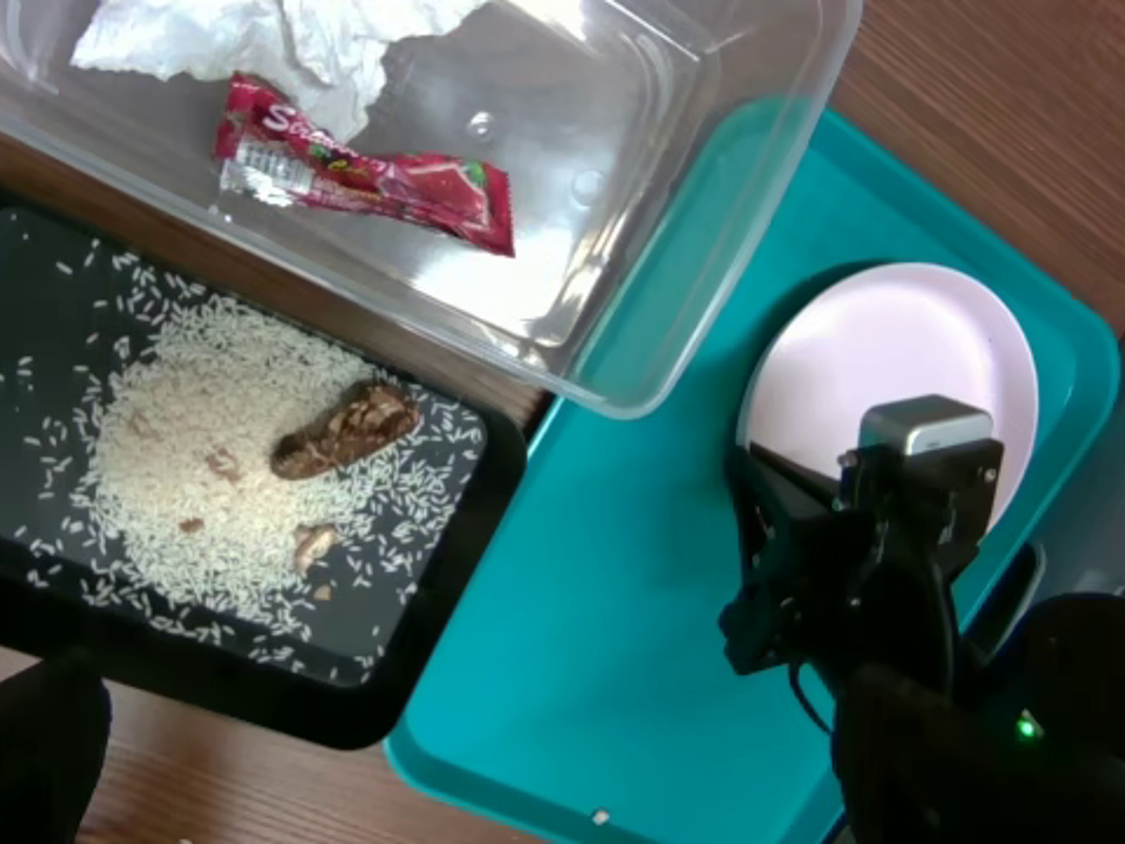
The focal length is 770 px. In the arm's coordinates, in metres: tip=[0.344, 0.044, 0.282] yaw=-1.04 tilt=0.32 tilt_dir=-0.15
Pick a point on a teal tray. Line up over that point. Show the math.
Teal tray: pixel (582, 713)
Going straight down, the gripper lands at: (350, 372)
Gap right in the picture ≈ 0.127 m
Gap up in the picture ≈ -0.200 m
Picture right, in the arm's axes = (cos(yaw), sin(yaw)) = (cos(-1.04), sin(-1.04)) = (0.506, -0.862)
Picture up, in the arm's axes = (-sin(yaw), cos(yaw)) = (0.862, 0.506)
Move = gap right · picture right + gap up · picture up = 0.127 · (0.506, -0.862) + (-0.200) · (0.862, 0.506) = (-0.108, -0.211) m
Goal = tip + move = (0.344, 0.044) + (-0.108, -0.211) = (0.236, -0.167) m
Distance to move = √((-0.108)² + (-0.211)²) = 0.237 m
Already lined up (within 0.02 m)? 0.237 ≥ 0.02, so no
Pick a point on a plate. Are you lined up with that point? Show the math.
Plate: pixel (905, 336)
Going straight down, the gripper lands at: (350, 372)
Gap right in the picture ≈ 0.298 m
Gap up in the picture ≈ 0.016 m
Picture right, in the arm's axes = (cos(yaw), sin(yaw)) = (cos(-1.04), sin(-1.04)) = (0.506, -0.862)
Picture up, in the arm's axes = (-sin(yaw), cos(yaw)) = (0.862, 0.506)
Move = gap right · picture right + gap up · picture up = 0.298 · (0.506, -0.862) + 0.016 · (0.862, 0.506) = (0.165, -0.249) m
Goal = tip + move = (0.344, 0.044) + (0.165, -0.249) = (0.509, -0.205) m
Distance to move = √(0.165² + (-0.249)²) = 0.299 m
Lined up (within 0.02 m)? 0.299 ≥ 0.02, so no
